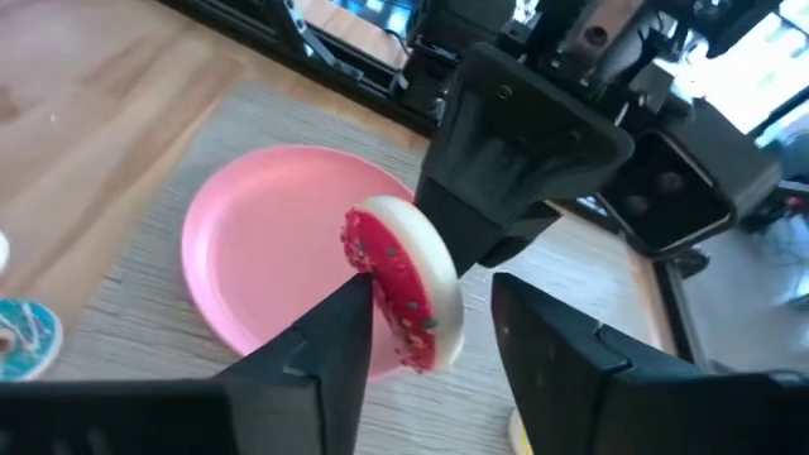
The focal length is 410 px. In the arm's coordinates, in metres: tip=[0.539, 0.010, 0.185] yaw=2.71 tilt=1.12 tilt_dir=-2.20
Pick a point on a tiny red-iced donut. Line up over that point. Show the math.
Tiny red-iced donut: pixel (397, 250)
Where the gripper would land: (443, 297)
Error right in the image ≈ -0.015 m
Error up in the image ≈ 0.007 m
Image right, in the arm's axes = (cos(yaw), sin(yaw)) = (cos(2.71), sin(2.71)) = (-0.908, 0.418)
Image up, in the arm's axes = (-sin(yaw), cos(yaw)) = (-0.418, -0.908)
Move = error right · image right + error up · image up = -0.015 · (-0.908, 0.418) + 0.007 · (-0.418, -0.908) = (0.011, -0.013) m
Goal = tip + move = (0.539, 0.010) + (0.011, -0.013) = (0.550, -0.003) m
Distance to move = √(0.011² + (-0.013)²) = 0.017 m
Lined up already (within 0.02 m)? 0.017 < 0.02, so yes
